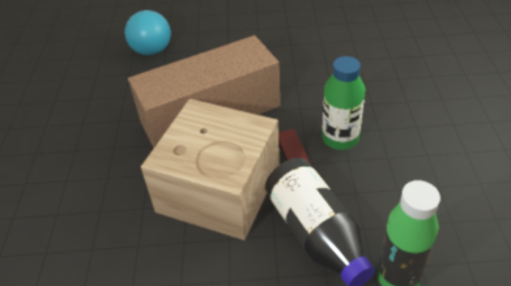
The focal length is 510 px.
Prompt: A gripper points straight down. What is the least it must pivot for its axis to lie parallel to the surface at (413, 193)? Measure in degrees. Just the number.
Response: 90

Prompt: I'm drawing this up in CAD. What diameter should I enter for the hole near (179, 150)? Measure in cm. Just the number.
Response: 1.4

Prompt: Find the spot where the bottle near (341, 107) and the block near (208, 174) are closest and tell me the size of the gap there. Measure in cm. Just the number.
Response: 6.9

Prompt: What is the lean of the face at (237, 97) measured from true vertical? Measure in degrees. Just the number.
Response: 0

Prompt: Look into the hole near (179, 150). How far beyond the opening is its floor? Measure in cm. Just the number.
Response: 0.5

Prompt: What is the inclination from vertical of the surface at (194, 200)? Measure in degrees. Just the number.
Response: 0

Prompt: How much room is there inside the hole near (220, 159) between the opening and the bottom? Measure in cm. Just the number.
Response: 0.5

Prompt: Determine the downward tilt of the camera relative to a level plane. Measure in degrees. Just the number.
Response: 47

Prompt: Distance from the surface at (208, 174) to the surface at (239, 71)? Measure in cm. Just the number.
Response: 16.3

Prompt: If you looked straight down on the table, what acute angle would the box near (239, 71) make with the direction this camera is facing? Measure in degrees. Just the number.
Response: 66

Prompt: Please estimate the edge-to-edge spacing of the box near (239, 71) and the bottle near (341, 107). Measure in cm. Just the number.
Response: 7.2

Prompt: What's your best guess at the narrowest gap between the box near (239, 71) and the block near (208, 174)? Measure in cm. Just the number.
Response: 1.0

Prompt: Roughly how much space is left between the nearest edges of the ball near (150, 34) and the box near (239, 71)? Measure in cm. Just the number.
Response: 11.0

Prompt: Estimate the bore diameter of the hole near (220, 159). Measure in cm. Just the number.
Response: 5.1

